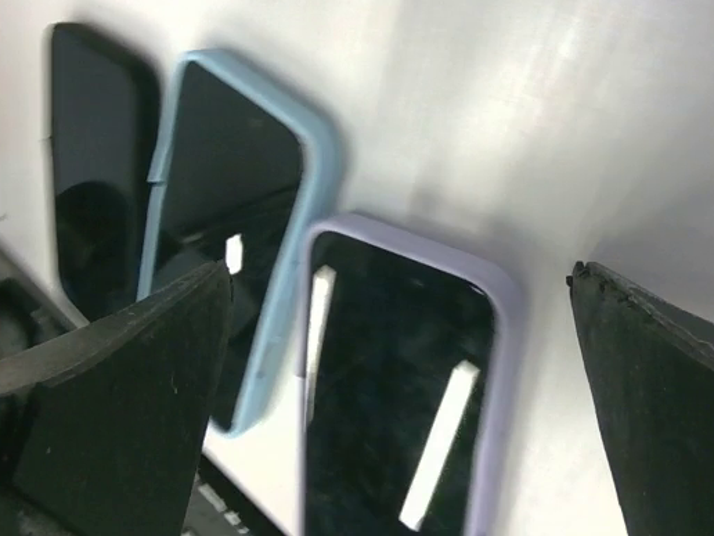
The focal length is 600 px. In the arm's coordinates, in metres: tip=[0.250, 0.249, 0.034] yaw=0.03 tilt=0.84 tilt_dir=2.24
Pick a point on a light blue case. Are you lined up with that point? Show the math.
Light blue case: pixel (295, 114)
Going straight down, the gripper lands at: (452, 247)
Error right in the image ≈ -0.055 m
Error up in the image ≈ 0.035 m
Image right, in the arm's axes = (cos(yaw), sin(yaw)) = (cos(0.03), sin(0.03)) = (1.000, 0.030)
Image up, in the arm's axes = (-sin(yaw), cos(yaw)) = (-0.030, 1.000)
Move = error right × image right + error up × image up = -0.055 × (1.000, 0.030) + 0.035 × (-0.030, 1.000) = (-0.056, 0.033) m
Goal = tip + move = (0.250, 0.249) + (-0.056, 0.033) = (0.194, 0.282) m
Length of the move = √((-0.056)² + 0.033²) = 0.065 m
Lined up (within 0.02 m)? 0.065 ≥ 0.02, so no
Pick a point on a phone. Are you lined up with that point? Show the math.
Phone: pixel (413, 305)
Going straight down, the gripper lands at: (452, 247)
Error right in the image ≈ -0.012 m
Error up in the image ≈ -0.020 m
Image right, in the arm's axes = (cos(yaw), sin(yaw)) = (cos(0.03), sin(0.03)) = (1.000, 0.030)
Image up, in the arm's axes = (-sin(yaw), cos(yaw)) = (-0.030, 1.000)
Move = error right × image right + error up × image up = -0.012 × (1.000, 0.030) + (-0.020) × (-0.030, 1.000) = (-0.011, -0.020) m
Goal = tip + move = (0.250, 0.249) + (-0.011, -0.020) = (0.239, 0.229) m
Length of the move = √((-0.011)² + (-0.020)²) = 0.023 m
Lined up (within 0.02 m)? 0.023 ≥ 0.02, so no
